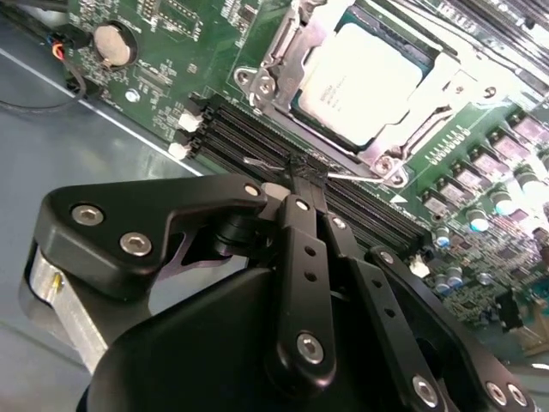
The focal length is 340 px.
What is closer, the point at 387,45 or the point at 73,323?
the point at 73,323

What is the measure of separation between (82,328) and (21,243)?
0.317ft

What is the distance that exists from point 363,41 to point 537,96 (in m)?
0.074

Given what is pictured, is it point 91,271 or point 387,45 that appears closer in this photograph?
point 91,271

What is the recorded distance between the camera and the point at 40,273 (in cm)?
7.2

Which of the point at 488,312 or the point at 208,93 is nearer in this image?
the point at 208,93

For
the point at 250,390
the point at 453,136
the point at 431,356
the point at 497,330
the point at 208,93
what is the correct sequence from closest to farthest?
the point at 250,390 → the point at 431,356 → the point at 453,136 → the point at 208,93 → the point at 497,330

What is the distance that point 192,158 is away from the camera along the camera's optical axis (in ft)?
0.629

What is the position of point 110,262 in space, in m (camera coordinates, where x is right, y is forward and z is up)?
(-0.031, 0.065, -0.011)

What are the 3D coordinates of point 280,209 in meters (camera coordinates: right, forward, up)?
(0.002, 0.118, -0.002)

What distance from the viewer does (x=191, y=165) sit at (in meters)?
0.205

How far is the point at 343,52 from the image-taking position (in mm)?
141

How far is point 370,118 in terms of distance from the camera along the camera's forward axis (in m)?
0.154

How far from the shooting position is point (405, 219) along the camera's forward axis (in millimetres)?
189

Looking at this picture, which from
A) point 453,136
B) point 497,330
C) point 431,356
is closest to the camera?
point 431,356

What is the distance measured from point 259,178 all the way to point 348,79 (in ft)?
0.257

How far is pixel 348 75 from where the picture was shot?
5.73 inches

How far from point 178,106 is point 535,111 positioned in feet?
0.557

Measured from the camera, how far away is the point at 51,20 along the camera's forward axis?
19.6cm

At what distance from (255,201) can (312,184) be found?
46 mm

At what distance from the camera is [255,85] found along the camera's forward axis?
16.4cm

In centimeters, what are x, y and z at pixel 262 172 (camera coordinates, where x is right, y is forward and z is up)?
(-0.6, 19.7, 1.8)

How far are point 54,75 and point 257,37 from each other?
5.10 inches
